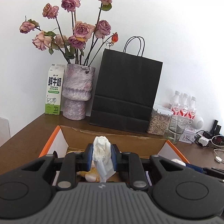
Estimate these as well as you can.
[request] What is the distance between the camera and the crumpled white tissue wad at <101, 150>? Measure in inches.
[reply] 5.4
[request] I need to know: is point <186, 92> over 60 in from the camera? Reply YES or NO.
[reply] NO
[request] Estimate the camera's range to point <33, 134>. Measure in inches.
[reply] 14.2
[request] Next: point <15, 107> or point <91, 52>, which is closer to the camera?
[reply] point <91, 52>
